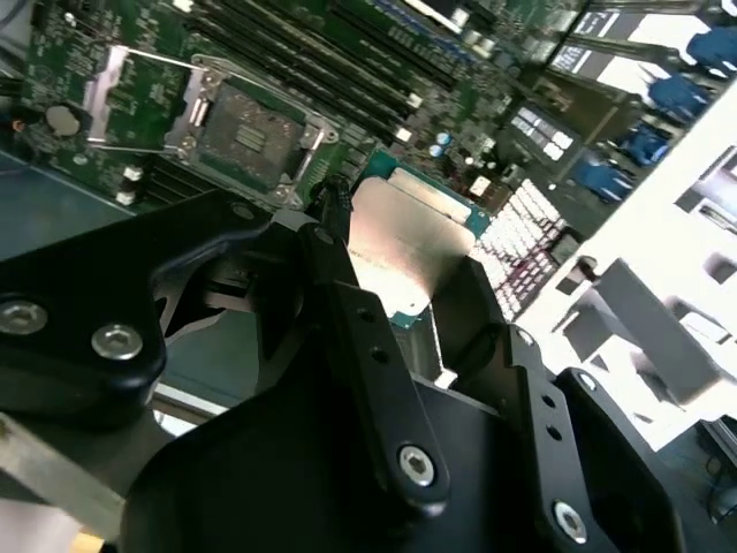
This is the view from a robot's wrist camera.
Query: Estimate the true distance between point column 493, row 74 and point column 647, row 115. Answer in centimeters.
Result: 11.9
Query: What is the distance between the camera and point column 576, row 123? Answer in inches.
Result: 8.6
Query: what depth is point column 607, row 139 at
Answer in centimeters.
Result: 20.1
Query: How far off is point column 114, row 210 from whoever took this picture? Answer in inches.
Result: 12.8
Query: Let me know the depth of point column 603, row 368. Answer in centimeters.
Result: 39.3
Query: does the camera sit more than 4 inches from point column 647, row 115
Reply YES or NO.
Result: YES
